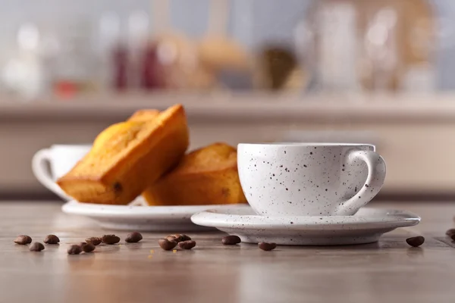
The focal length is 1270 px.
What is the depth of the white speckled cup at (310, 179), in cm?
83.0
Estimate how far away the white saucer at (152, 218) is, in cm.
90.5
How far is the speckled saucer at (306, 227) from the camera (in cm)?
80.9
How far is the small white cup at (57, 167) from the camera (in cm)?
111.2
